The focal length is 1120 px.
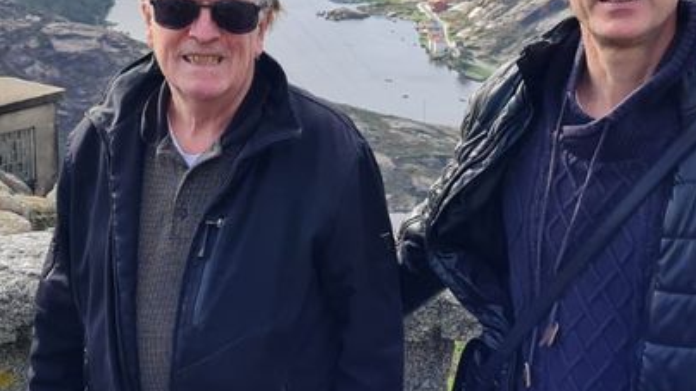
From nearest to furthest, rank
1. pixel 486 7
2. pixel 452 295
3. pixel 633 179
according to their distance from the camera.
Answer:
pixel 633 179, pixel 452 295, pixel 486 7

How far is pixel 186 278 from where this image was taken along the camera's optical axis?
2.29 m

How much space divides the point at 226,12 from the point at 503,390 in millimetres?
964

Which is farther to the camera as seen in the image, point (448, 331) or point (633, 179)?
point (448, 331)

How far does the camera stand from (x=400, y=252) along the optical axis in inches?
100

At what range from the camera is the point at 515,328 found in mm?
2261

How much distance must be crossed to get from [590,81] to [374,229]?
55cm

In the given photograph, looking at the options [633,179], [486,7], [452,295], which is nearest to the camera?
[633,179]

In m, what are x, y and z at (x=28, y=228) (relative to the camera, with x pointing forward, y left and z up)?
(10.57, 2.99, -0.30)

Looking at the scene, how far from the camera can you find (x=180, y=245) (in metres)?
2.32

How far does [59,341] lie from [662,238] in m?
1.30

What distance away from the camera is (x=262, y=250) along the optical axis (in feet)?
7.36

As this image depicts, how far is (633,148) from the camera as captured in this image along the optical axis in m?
2.17

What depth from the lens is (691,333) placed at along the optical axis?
6.83 feet

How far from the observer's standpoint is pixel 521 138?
2308mm

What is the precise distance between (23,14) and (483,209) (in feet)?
240

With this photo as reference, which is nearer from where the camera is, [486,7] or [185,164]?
[185,164]

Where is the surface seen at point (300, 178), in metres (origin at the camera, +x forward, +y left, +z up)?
(2.27, 0.10, 0.04)

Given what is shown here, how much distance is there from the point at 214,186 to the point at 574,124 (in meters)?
0.75

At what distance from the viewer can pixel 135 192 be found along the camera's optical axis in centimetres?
234

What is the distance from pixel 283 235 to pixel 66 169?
550 millimetres

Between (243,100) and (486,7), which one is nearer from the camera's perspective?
(243,100)

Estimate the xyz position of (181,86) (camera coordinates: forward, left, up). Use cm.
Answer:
(230, 34, 23)
